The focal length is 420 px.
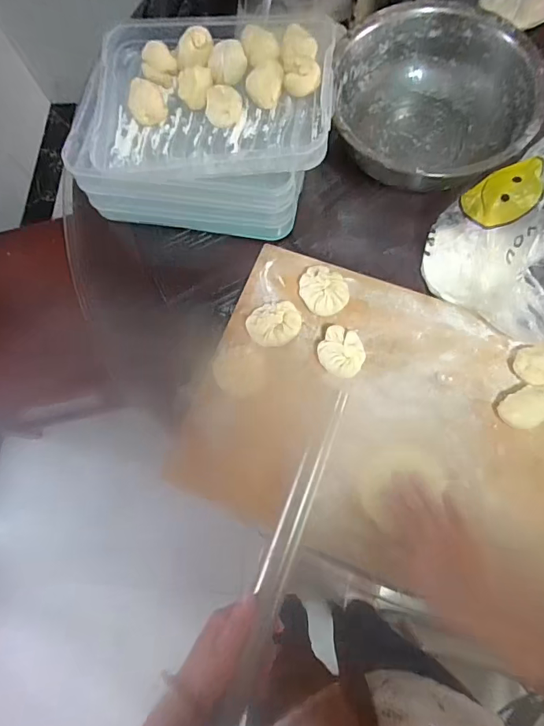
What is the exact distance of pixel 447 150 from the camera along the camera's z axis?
0.649 meters

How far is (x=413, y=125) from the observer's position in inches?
26.30

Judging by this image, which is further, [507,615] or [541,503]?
[541,503]

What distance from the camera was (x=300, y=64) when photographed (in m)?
0.521

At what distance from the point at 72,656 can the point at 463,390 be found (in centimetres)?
133.0

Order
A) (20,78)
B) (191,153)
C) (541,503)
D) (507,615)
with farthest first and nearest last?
(20,78)
(191,153)
(541,503)
(507,615)

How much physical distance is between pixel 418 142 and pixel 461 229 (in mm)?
202

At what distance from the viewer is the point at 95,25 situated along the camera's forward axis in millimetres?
1756

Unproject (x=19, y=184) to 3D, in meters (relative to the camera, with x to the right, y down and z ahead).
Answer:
(-1.098, -0.776, 1.834)

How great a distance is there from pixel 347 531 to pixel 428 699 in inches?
6.49

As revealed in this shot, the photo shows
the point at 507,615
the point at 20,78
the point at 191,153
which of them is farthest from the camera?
the point at 20,78

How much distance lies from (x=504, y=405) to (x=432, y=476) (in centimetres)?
12.3

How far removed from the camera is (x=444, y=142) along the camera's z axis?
0.655m

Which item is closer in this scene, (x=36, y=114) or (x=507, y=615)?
(x=507, y=615)

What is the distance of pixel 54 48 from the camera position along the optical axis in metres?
1.707

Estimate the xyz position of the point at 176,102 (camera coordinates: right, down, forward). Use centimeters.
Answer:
(-12.8, -35.0, 56.9)

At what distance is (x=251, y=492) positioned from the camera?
520mm

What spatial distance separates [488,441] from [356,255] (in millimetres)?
308

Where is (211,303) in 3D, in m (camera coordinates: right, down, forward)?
(-0.085, -0.084, 0.599)

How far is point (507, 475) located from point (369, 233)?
0.375 m

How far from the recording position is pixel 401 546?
472mm

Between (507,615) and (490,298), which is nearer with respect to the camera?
(507,615)

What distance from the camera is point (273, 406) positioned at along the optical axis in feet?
1.765
